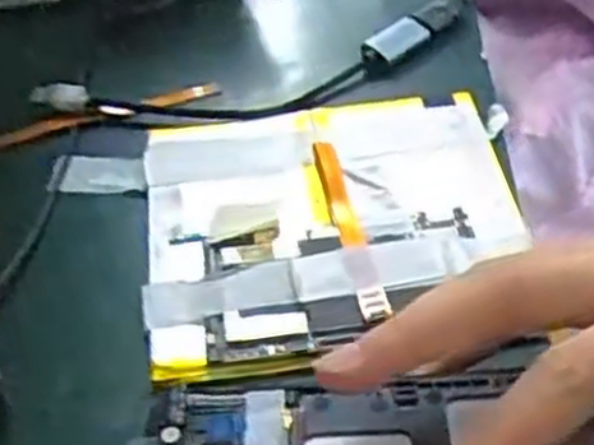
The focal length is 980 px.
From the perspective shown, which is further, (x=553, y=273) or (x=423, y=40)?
(x=423, y=40)

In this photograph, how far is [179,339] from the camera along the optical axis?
0.309 meters

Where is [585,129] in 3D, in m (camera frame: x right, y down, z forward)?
(0.219, -0.071, 0.740)

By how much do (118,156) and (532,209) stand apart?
46.2 cm

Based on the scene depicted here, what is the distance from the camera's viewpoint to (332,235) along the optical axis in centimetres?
33.8

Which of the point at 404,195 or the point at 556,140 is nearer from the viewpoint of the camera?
the point at 404,195

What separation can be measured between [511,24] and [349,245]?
1.483 feet

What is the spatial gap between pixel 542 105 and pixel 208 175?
43.1 cm

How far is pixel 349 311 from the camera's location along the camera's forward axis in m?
0.311

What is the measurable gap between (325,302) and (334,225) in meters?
0.037

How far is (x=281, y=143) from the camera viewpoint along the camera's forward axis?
0.374 meters

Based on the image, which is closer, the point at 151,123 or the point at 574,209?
the point at 151,123

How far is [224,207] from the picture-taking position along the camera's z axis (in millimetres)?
354

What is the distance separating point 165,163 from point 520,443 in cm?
20.1

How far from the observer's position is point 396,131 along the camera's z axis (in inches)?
14.79

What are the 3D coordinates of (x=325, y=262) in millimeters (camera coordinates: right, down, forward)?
(9, 13, 326)

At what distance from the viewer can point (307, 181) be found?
35.9 centimetres

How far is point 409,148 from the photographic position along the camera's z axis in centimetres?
36.8

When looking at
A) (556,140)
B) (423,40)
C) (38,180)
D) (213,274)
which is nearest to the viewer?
(213,274)

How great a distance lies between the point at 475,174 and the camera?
1.166 ft

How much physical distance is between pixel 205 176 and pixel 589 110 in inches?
17.95

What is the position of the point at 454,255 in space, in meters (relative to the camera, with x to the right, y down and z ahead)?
(0.052, 0.011, 0.324)

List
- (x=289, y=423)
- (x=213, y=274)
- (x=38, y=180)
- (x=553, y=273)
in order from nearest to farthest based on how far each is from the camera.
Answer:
(x=553, y=273) < (x=289, y=423) < (x=213, y=274) < (x=38, y=180)
